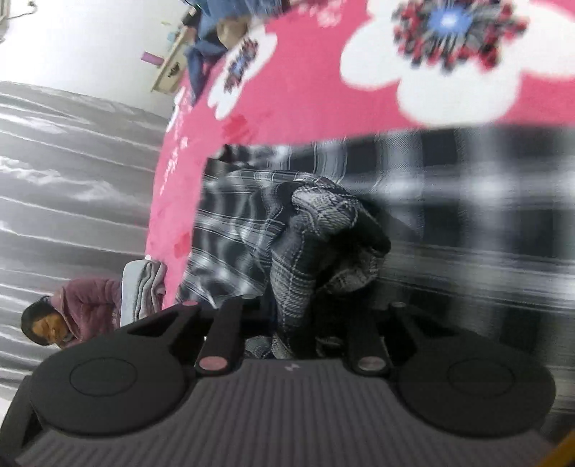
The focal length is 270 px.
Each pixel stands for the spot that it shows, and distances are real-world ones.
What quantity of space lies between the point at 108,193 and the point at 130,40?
1.079 metres

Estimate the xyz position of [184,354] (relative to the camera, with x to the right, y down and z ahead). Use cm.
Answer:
(-3.1, 3.7, 6.7)

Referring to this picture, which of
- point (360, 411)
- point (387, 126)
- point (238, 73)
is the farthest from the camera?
point (238, 73)

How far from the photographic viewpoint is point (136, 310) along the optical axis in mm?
516

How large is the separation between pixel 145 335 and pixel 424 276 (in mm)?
143

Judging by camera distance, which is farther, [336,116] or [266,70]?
[266,70]

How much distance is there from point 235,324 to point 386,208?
0.428ft

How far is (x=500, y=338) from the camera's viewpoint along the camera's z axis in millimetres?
101

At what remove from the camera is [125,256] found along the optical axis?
1273 mm

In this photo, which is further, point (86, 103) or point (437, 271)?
point (86, 103)

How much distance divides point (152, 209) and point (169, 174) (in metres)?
0.132

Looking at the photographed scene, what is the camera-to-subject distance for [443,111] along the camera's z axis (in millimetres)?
164

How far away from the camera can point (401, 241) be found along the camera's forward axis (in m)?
0.159

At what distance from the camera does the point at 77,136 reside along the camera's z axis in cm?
116.5

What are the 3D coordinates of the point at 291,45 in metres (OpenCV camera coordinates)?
(0.001, -0.265, 0.331)

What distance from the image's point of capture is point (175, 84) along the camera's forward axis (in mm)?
1447

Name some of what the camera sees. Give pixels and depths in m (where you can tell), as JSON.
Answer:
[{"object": "plaid shirt", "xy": [251, 223]}, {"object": "purple jacket", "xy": [86, 305], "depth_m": 0.854}]

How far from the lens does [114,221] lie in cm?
126.6
